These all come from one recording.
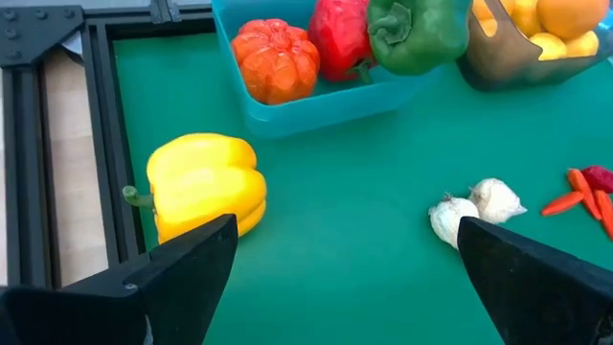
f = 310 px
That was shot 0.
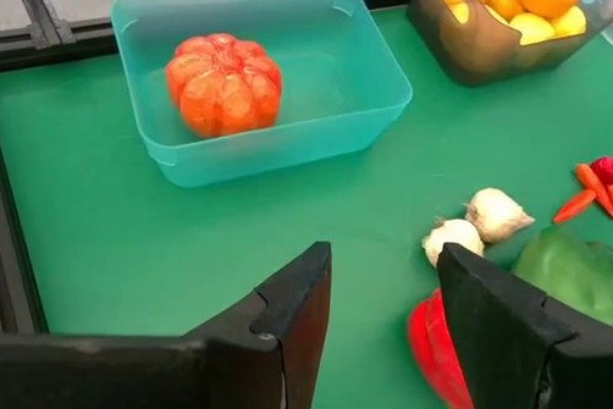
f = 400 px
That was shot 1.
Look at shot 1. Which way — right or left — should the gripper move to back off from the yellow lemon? left
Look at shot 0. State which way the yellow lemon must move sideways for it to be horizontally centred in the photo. left
